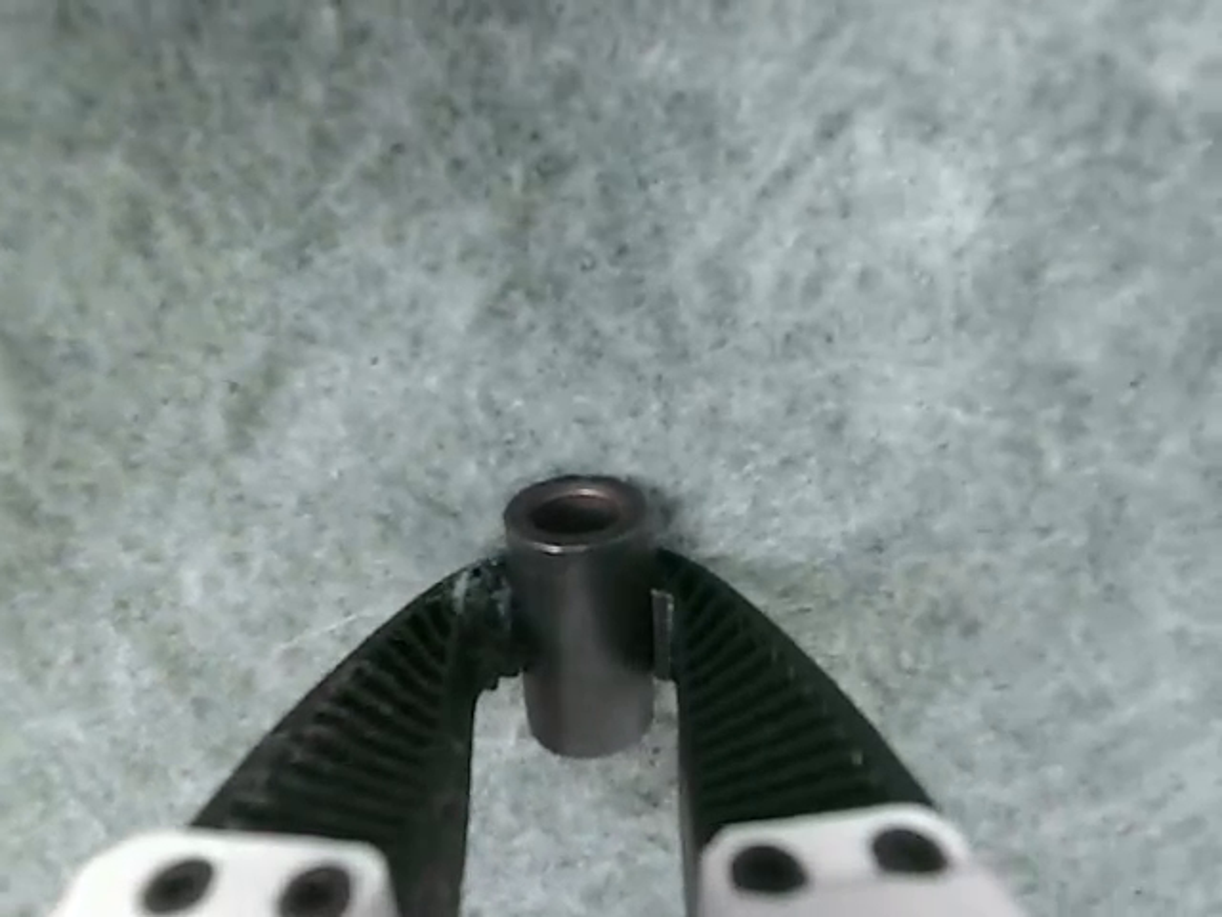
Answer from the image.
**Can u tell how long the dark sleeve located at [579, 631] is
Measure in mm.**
Maybe 39 millimetres.

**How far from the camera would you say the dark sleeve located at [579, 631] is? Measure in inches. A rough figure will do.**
4 inches or so.

